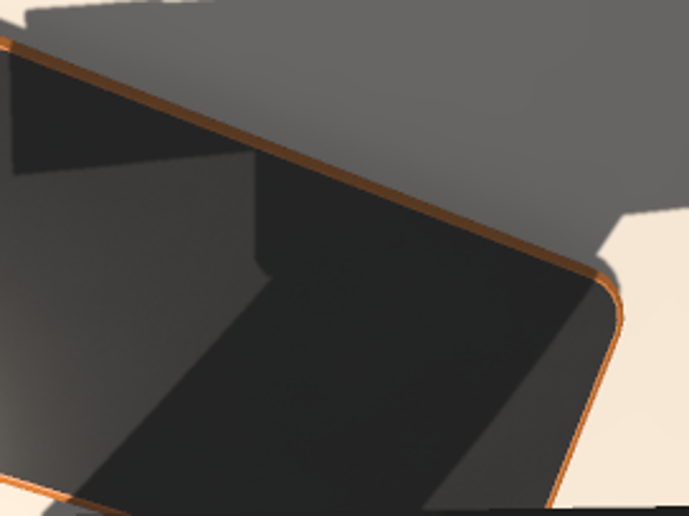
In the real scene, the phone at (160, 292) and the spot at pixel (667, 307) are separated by 9.9 cm, point to point.
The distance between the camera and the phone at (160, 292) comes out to 23.1 cm.
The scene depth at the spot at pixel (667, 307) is 25.7 cm.
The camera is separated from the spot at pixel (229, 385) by 23.6 cm.
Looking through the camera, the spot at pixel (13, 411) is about 23.0 cm away.
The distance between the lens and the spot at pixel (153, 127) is 22.7 cm.
